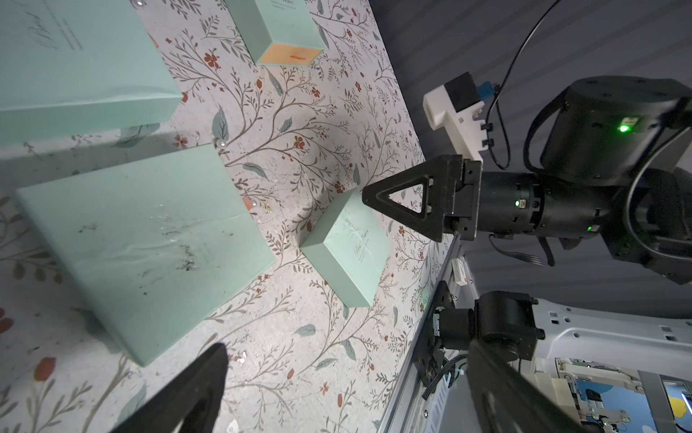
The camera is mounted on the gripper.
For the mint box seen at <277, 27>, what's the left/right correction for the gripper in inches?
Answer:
Roughly 2.7 in to the left for the mint box seen at <277, 27>.
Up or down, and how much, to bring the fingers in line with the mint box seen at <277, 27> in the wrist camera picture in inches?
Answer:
Roughly 5.4 in up.
